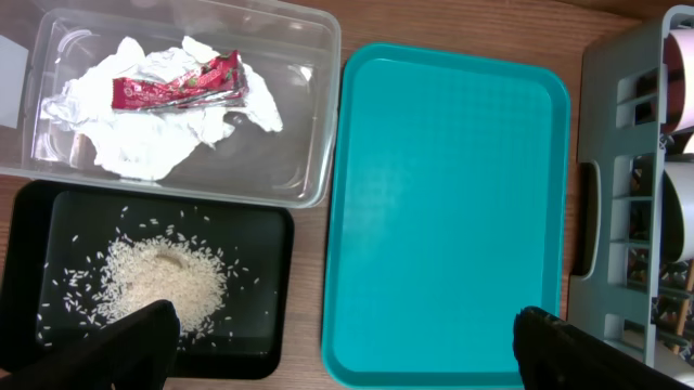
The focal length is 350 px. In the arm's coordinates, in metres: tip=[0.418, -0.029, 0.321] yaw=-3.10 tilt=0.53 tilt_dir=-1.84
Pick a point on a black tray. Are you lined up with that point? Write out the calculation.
Black tray: pixel (63, 211)
Where the gripper would land: (298, 237)
Gap right in the image ≈ -0.252 m
Gap up in the image ≈ 0.028 m
Image right, in the arm's axes = (cos(yaw), sin(yaw)) = (cos(-3.10), sin(-3.10)) = (-0.999, -0.042)
Image up, in the arm's axes = (-sin(yaw), cos(yaw)) = (0.042, -0.999)
Move = gap right * image right + gap up * image up = -0.252 * (-0.999, -0.042) + 0.028 * (0.042, -0.999) = (0.253, -0.017) m
Target = tip + move = (0.418, -0.029) + (0.253, -0.017) = (0.671, -0.046) m
Distance to move = sqrt(0.253^2 + (-0.017)^2) = 0.254 m
Lined up (within 0.02 m)? 0.254 >= 0.02, so no
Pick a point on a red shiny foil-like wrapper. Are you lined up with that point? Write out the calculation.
Red shiny foil-like wrapper: pixel (213, 85)
Where the gripper would land: (298, 237)
Gap right in the image ≈ -0.092 m
Gap up in the image ≈ 0.160 m
Image right, in the arm's axes = (cos(yaw), sin(yaw)) = (cos(-3.10), sin(-3.10)) = (-0.999, -0.042)
Image up, in the arm's axes = (-sin(yaw), cos(yaw)) = (0.042, -0.999)
Move = gap right * image right + gap up * image up = -0.092 * (-0.999, -0.042) + 0.160 * (0.042, -0.999) = (0.099, -0.156) m
Target = tip + move = (0.418, -0.029) + (0.099, -0.156) = (0.517, -0.185) m
Distance to move = sqrt(0.099^2 + (-0.156)^2) = 0.185 m
Lined up (within 0.02 m)? 0.185 >= 0.02, so no
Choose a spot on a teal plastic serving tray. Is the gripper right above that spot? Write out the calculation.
Teal plastic serving tray: pixel (447, 212)
Where the gripper would land: (298, 237)
Gap right in the image ≈ 0.186 m
Gap up in the image ≈ 0.030 m
Image right, in the arm's axes = (cos(yaw), sin(yaw)) = (cos(-3.10), sin(-3.10)) = (-0.999, -0.042)
Image up, in the arm's axes = (-sin(yaw), cos(yaw)) = (0.042, -0.999)
Move = gap right * image right + gap up * image up = 0.186 * (-0.999, -0.042) + 0.030 * (0.042, -0.999) = (-0.185, -0.038) m
Target = tip + move = (0.418, -0.029) + (-0.185, -0.038) = (0.233, -0.067) m
Distance to move = sqrt((-0.185)^2 + (-0.038)^2) = 0.189 m
Lined up (within 0.02 m)? 0.189 >= 0.02, so no
